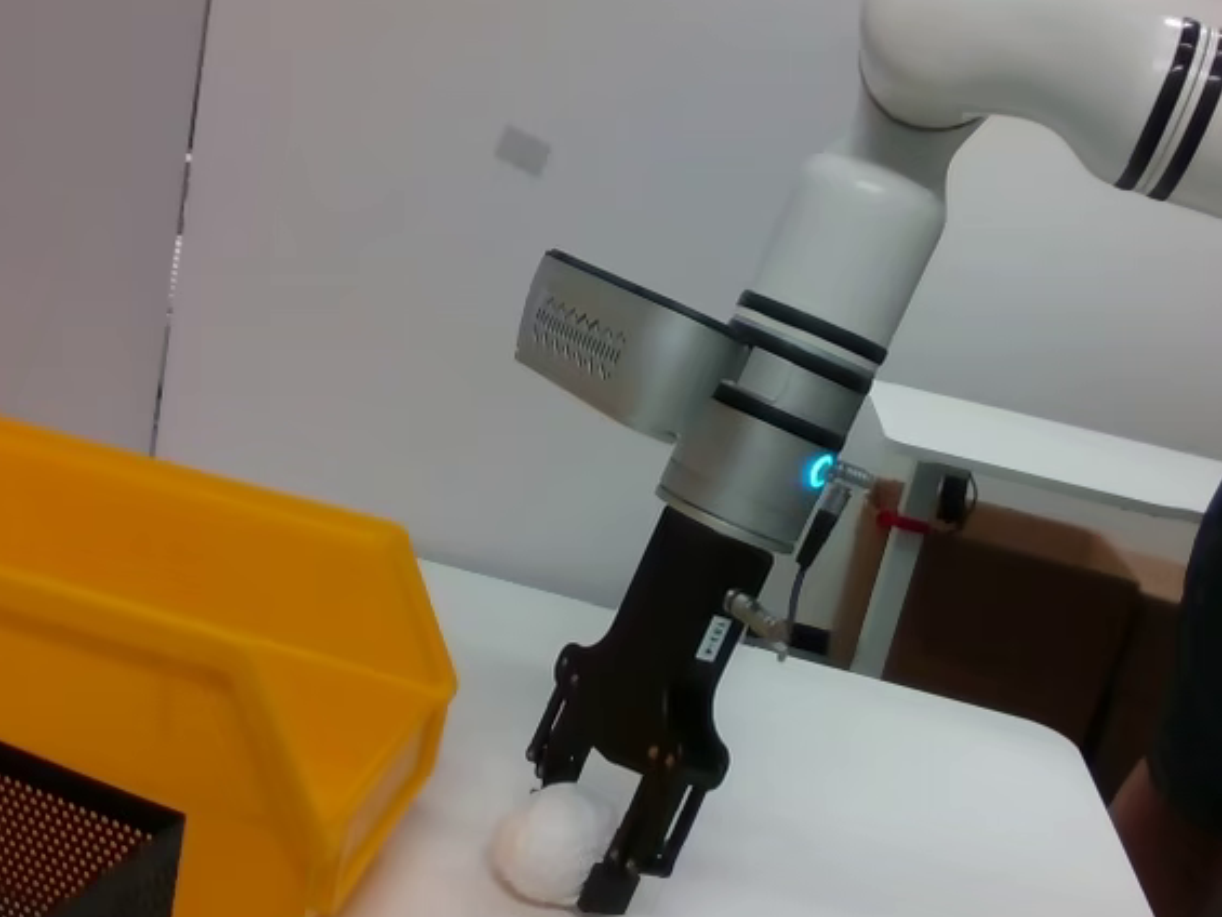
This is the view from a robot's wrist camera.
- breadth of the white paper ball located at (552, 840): 38 millimeters.
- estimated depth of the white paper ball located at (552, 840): 499 millimeters.
